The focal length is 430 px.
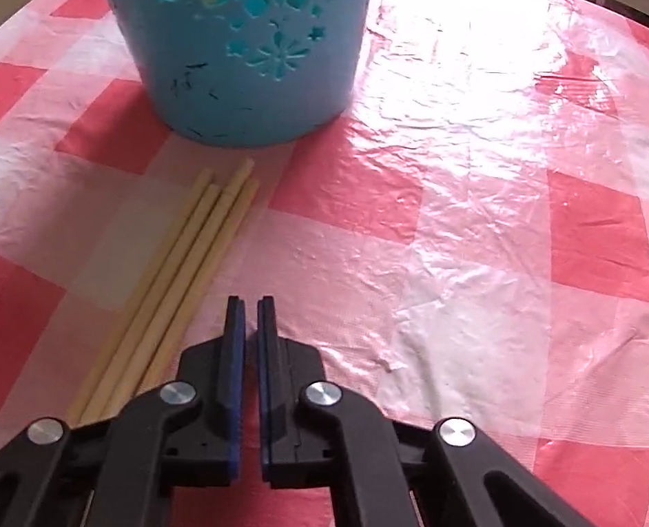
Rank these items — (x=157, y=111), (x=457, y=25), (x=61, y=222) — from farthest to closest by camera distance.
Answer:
(x=457, y=25)
(x=157, y=111)
(x=61, y=222)

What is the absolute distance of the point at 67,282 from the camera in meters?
0.133

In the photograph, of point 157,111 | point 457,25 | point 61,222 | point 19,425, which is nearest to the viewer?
point 19,425

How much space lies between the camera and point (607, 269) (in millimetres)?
144

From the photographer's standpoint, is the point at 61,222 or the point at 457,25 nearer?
the point at 61,222

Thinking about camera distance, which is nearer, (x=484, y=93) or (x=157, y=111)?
(x=157, y=111)

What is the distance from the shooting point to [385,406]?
0.120 meters

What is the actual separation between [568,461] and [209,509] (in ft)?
0.357

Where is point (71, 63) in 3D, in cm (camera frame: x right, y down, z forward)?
(-14.6, -11.6, 19.6)

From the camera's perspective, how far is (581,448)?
0.110 metres

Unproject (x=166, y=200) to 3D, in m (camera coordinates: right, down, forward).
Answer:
(-0.060, -0.024, 0.154)

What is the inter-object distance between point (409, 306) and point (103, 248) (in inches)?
4.34

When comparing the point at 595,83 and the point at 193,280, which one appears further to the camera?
the point at 595,83

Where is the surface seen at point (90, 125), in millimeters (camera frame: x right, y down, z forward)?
(-111, -65, 172)

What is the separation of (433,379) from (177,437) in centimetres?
8.0

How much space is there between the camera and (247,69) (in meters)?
0.132

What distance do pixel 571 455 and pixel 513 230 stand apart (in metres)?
0.086

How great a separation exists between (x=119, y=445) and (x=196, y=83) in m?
0.122

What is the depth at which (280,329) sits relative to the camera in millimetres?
131

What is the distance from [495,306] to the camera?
0.450 ft

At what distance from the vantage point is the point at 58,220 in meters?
0.145

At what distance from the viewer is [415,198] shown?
0.520 feet

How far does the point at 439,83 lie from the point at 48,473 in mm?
214
